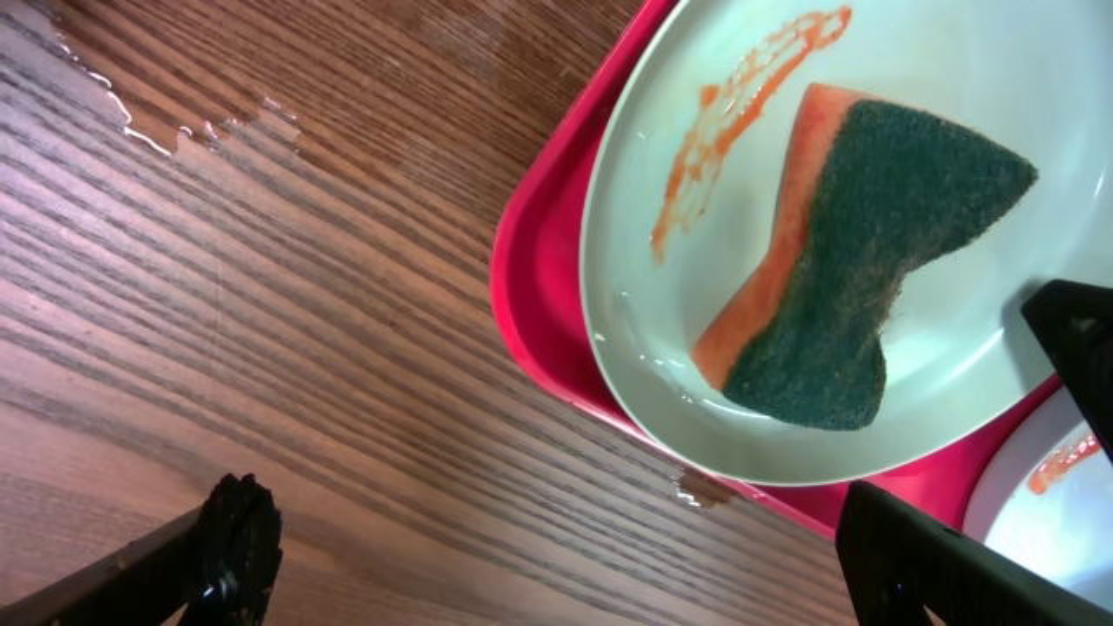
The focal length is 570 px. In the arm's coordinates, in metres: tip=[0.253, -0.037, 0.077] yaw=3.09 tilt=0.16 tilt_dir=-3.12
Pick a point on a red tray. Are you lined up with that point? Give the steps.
Red tray: at (534, 258)
Going straight down, the gripper lands at: (515, 326)
Gap right in the image ≈ 0.007 m
Gap up in the image ≈ 0.015 m
Image right, in the arm's axes = (cos(yaw), sin(yaw)) = (cos(3.09), sin(3.09)) = (-0.999, 0.052)
Image up, in the arm's axes = (-sin(yaw), cos(yaw)) = (-0.052, -0.999)
Move = gap right * image right + gap up * image up = 0.007 * (-0.999, 0.052) + 0.015 * (-0.052, -0.999) = (-0.008, -0.015) m
Target = tip + move = (0.253, -0.037) + (-0.008, -0.015) = (0.245, -0.052) m
Length of the move = sqrt((-0.008)^2 + (-0.015)^2) = 0.017 m
Lined up (within 0.02 m)? 0.017 < 0.02, so yes
